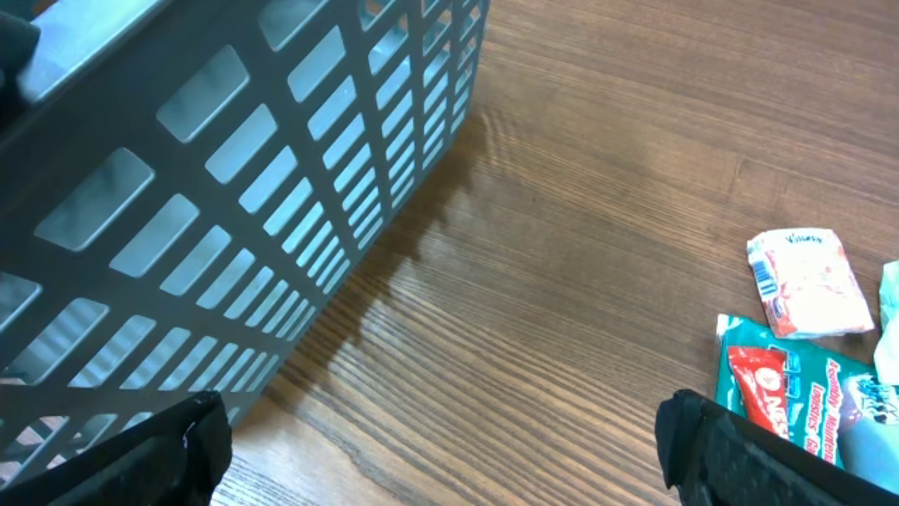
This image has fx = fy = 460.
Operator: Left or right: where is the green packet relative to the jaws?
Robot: Right
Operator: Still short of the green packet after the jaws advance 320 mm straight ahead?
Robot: No
